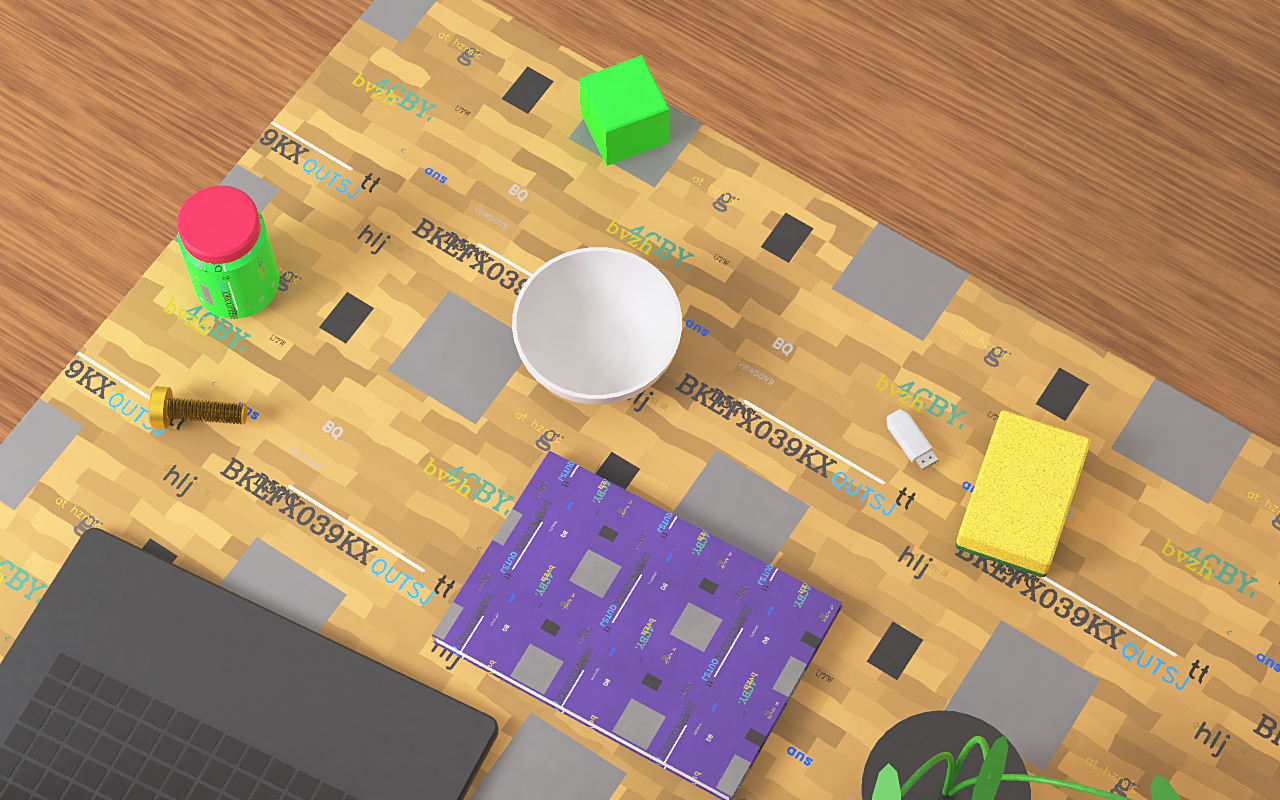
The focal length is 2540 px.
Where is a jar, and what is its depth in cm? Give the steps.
Pixel: (227, 252)
Edge pixels: (186, 266), (268, 238)
Span in the image = sqrt((268 - 186)^2 + (266 - 238)^2) = 87 px
Real span ≈ 6.2 cm
Distance = focal length * real span / span in the image = 2540 * 6.2 / 87 = 181.0 cm
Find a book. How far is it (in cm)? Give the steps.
Pixel: (638, 625)
Edge pixels: (491, 543), (786, 703)
Span in the image = sqrt((786 - 491)^2 + (703 - 543)^2) = 336 px
Real span ≈ 23.7 cm
Distance = focal length * real span / span in the image = 2540 * 23.7 / 336 = 179.2 cm
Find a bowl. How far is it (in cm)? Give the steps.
Pixel: (597, 325)
Edge pixels: (512, 326), (681, 326)
Span in the image = 681 - 512 = 169 px
Real span ≈ 12.3 cm
Distance = focal length * real span / span in the image = 2540 * 12.3 / 169 = 184.9 cm
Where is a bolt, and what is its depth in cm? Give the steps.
Pixel: (191, 409)
Edge pixels: (149, 406), (246, 418)
Span in the image = sqrt((246 - 149)^2 + (418 - 406)^2) = 98 px
Real span ≈ 7.0 cm
Distance = focal length * real span / span in the image = 2540 * 7.0 / 98 = 181.4 cm
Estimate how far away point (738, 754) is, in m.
1.721
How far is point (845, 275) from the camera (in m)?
1.895
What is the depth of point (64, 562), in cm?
178.8
